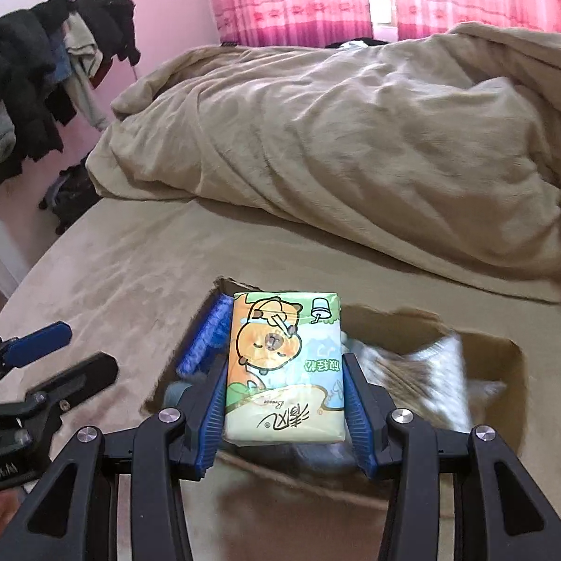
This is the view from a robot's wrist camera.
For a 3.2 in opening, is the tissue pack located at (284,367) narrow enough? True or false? true
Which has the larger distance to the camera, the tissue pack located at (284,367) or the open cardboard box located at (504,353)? the open cardboard box
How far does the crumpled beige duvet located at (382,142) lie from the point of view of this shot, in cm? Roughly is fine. 26 cm
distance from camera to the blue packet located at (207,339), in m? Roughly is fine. 0.21 m
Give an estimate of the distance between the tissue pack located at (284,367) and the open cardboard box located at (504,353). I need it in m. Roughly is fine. 0.18 m
